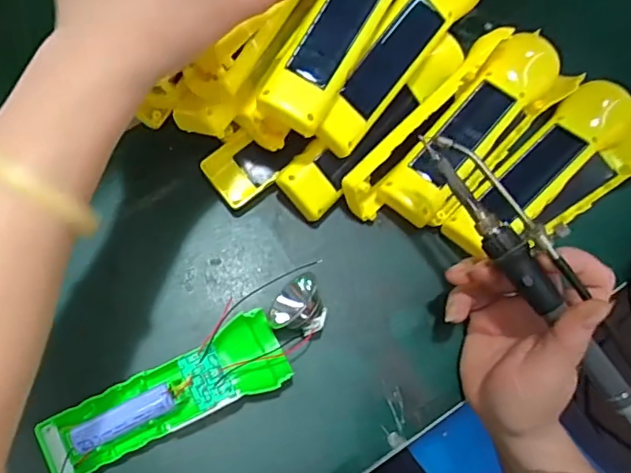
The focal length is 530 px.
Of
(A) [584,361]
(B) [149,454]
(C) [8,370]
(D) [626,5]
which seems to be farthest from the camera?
(D) [626,5]

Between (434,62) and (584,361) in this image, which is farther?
(434,62)

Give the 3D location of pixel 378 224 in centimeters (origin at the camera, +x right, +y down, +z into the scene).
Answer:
(4.6, -0.8, 40.0)

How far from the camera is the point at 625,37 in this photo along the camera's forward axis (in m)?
0.518

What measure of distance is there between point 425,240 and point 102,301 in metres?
0.238

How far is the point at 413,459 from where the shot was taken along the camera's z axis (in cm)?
54.1

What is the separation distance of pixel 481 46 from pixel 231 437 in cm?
33.2

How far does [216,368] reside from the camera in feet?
1.079

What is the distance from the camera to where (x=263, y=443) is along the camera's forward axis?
34.4 centimetres

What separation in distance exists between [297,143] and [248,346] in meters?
0.149

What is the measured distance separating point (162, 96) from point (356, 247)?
17.6 cm

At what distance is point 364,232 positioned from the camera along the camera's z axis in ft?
1.300

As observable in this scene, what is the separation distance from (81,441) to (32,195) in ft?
0.574

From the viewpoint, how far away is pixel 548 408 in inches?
12.24

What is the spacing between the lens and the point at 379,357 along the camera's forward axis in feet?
1.210

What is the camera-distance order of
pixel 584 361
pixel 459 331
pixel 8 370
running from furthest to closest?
pixel 459 331 > pixel 584 361 > pixel 8 370

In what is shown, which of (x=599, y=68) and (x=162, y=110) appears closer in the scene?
(x=162, y=110)

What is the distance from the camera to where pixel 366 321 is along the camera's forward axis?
376 millimetres

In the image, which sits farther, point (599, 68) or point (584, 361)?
point (599, 68)

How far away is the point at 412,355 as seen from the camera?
0.371 m

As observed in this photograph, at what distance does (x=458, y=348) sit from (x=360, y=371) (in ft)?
0.233

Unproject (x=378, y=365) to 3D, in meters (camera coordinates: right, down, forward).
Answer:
(0.043, 0.091, 0.367)

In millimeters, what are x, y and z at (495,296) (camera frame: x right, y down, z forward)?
(116, 40, 354)
